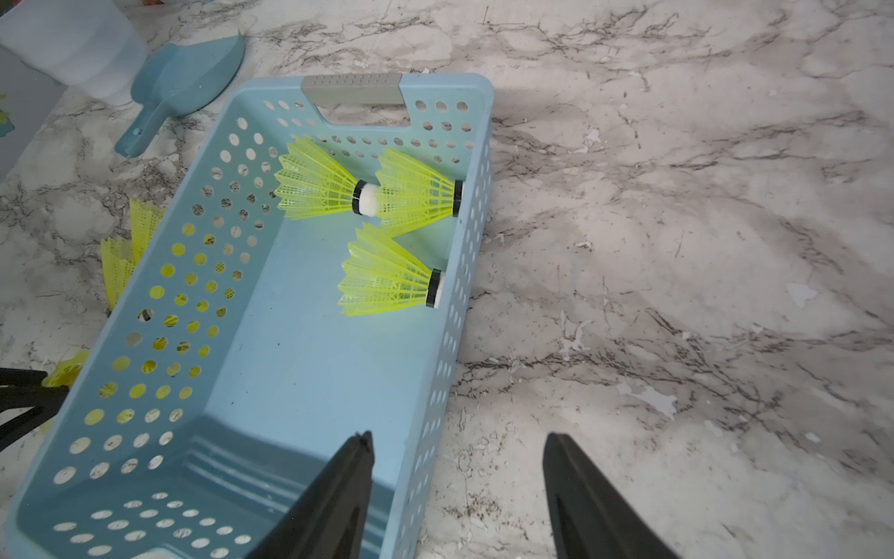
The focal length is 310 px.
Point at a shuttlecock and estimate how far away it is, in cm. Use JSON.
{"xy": [389, 282], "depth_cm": 20.4}
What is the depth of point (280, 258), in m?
0.279
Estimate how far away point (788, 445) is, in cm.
16.9
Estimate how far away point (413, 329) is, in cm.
23.4
